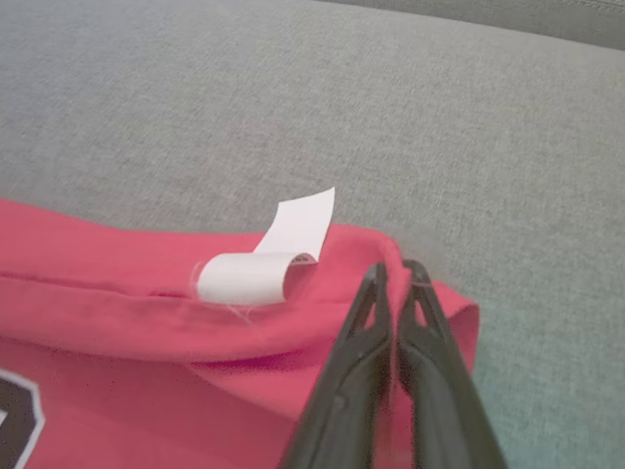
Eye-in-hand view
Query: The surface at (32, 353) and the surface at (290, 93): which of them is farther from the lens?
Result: the surface at (290, 93)
